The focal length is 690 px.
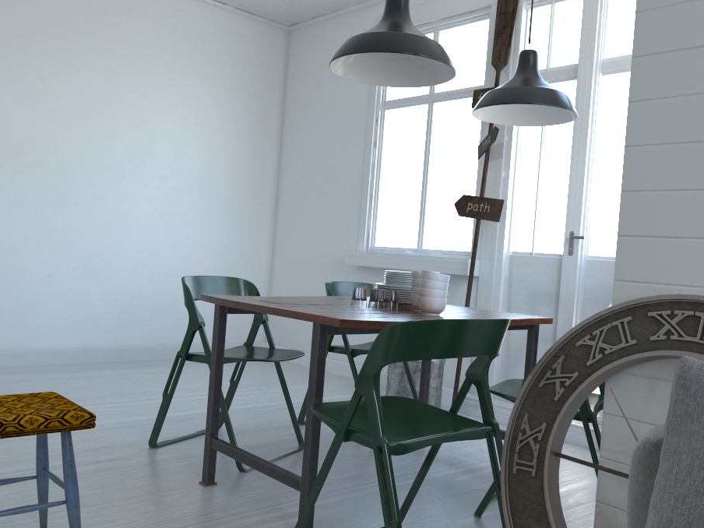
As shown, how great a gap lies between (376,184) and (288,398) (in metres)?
2.96

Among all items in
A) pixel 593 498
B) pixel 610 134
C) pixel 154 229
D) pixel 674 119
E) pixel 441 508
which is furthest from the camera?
pixel 154 229

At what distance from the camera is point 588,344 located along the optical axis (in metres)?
2.27

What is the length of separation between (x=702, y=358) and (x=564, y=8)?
3.97 metres

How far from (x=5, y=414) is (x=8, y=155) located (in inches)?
166

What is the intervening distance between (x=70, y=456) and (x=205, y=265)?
15.9ft

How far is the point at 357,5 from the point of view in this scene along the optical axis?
684 centimetres

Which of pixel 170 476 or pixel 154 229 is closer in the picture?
pixel 170 476

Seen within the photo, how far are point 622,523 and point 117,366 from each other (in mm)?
5113

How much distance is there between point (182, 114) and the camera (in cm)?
693

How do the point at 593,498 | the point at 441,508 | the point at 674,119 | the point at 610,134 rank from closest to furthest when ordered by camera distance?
the point at 674,119 < the point at 441,508 < the point at 593,498 < the point at 610,134

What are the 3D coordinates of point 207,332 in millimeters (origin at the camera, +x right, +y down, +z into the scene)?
(-1519, 717, 7265)

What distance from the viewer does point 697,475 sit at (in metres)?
1.46

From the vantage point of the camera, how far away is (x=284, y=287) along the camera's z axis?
24.8 ft

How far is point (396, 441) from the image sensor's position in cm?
231

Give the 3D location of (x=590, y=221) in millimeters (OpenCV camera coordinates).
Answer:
(1722, -306, 4979)

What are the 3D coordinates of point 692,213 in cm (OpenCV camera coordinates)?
(105, -15, 212)

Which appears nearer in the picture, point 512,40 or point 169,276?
point 512,40

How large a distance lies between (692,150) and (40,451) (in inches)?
99.7

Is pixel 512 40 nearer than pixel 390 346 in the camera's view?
No

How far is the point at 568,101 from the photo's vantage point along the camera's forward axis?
4117mm

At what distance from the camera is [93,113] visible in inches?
249

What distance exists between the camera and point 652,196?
7.26 ft
